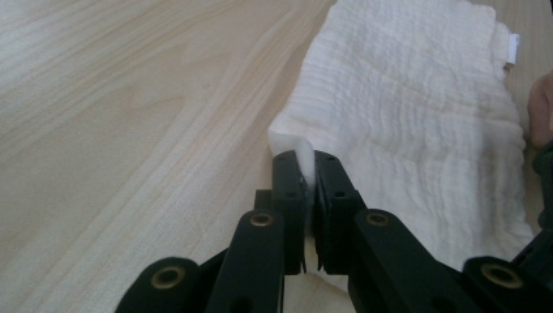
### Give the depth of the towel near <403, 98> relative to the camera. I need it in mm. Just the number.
170

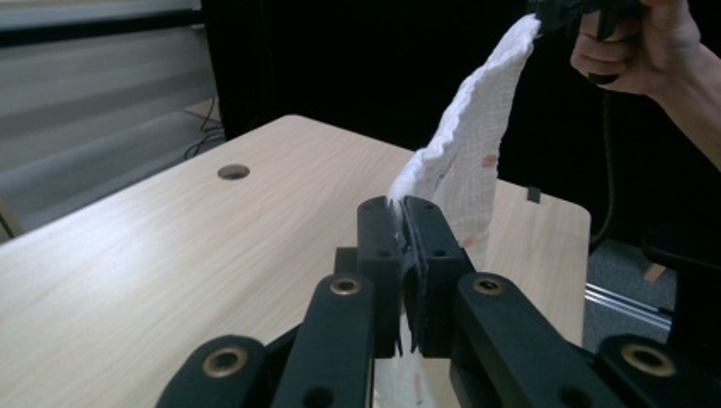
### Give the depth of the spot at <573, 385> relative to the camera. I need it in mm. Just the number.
49

